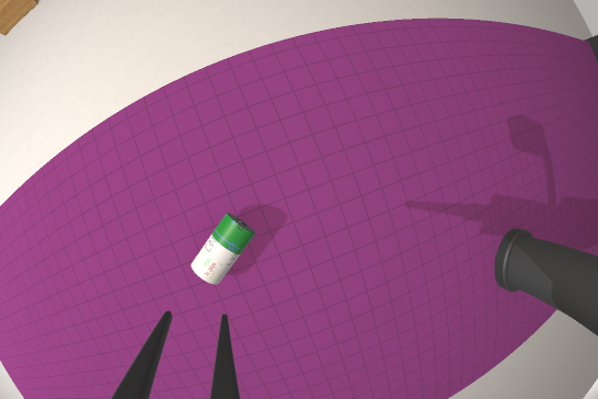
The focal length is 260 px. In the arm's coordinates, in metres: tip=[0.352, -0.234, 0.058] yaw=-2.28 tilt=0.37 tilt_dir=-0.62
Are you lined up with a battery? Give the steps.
Battery: at (222, 249)
Spot straight below the gripper: (231, 256)
Offset right in the image ~ -0.007 m
Offset up in the image ~ 0.007 m
Image right, in the arm's axes = (cos(yaw), sin(yaw)) = (cos(-2.28), sin(-2.28)) = (-0.651, -0.759)
Image up, in the arm's axes = (-sin(yaw), cos(yaw)) = (0.759, -0.651)
Move = offset right * image right + offset up * image up = -0.007 * (-0.651, -0.759) + 0.007 * (0.759, -0.651) = (0.010, 0.001) m
Target = tip + move = (0.352, -0.234) + (0.010, 0.001) = (0.362, -0.233) m
Distance to move = sqrt(0.010**2 + 0.001**2) = 0.010 m
Lined up (within 0.02 m)? 0.010 < 0.02, so yes
